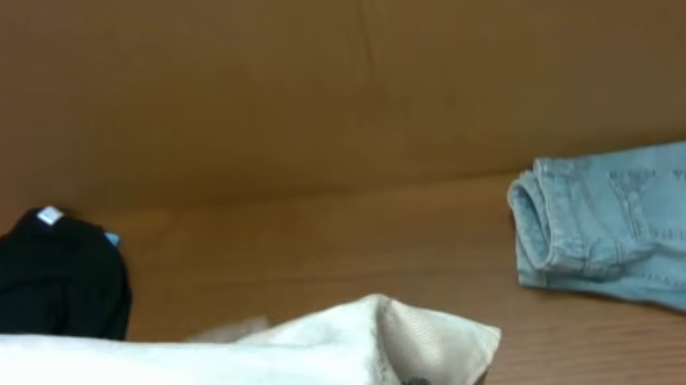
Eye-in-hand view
The point at [459, 302] lies at roughly 26 inches from the camera.
Relative to the camera, the point at [517, 322] sits at a depth of 25 inches.
The vector from the point at [104, 301] to the point at [625, 156] has a length of 31 inches.
The distance separating the point at [459, 302] and the point at [215, 333] is roughly 13 inches.
The distance from the camera to the point at [215, 333] is 29 inches.
The point at [625, 156] and the point at [104, 301] differ in depth, and the closer of them is the point at [625, 156].
